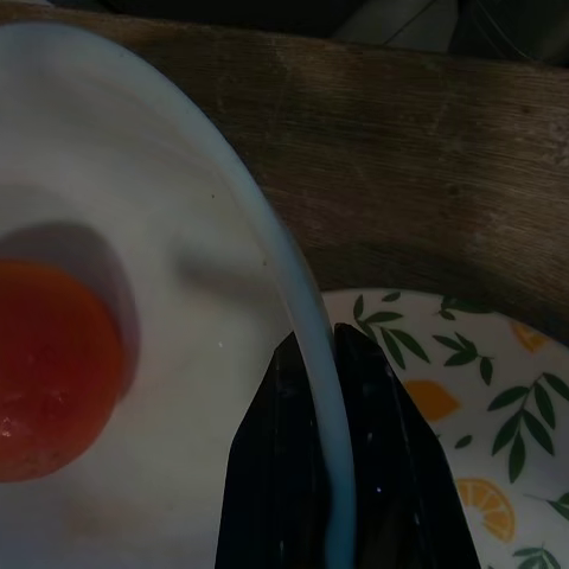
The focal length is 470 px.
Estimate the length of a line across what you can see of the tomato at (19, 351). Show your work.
Physical size ≈ 6.0 cm
Endpoints: (19, 261), (19, 480)
Size in the image = 480 − 261 = 219 px
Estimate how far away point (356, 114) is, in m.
0.188
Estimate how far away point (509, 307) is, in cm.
17.0
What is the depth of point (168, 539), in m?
0.141
